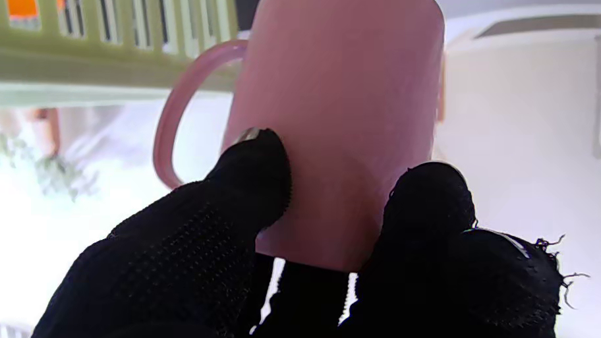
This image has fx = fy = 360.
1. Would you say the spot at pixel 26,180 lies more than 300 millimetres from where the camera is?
Yes
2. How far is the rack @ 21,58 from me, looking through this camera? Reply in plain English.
The rack @ 21,58 is at a depth of 136 millimetres.
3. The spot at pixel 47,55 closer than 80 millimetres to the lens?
No
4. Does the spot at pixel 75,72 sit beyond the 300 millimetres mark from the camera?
No
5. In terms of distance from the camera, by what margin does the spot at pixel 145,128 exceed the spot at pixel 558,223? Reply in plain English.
The spot at pixel 145,128 sits deeper in the scene than the spot at pixel 558,223, by 252 millimetres.
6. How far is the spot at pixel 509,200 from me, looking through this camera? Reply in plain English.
From the viewpoint of this photo, the spot at pixel 509,200 is 390 millimetres away.
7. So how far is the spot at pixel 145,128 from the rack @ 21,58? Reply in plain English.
The rack @ 21,58 lies at a distance from the spot at pixel 145,128 of about 514 millimetres.
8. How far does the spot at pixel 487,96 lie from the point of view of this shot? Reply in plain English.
Looking through the camera, the spot at pixel 487,96 is about 391 millimetres away.
